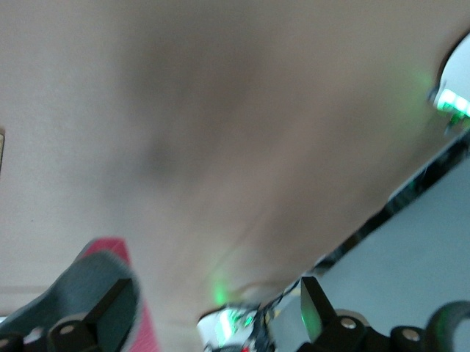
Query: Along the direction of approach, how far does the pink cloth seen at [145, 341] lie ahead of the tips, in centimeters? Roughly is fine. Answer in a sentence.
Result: In the pointing direction, the distance still to close between the jaws and the pink cloth seen at [145, 341] is 4cm.
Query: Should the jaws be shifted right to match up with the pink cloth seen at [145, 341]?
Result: no
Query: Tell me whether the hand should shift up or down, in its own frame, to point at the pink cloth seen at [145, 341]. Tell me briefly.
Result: Go down.
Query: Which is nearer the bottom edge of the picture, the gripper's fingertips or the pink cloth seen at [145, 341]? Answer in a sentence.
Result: The pink cloth seen at [145, 341] is closer to the bottom edge than the gripper's fingertips.
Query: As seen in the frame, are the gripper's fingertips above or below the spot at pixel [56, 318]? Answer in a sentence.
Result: In the frame, the gripper's fingertips are above the spot at pixel [56, 318].
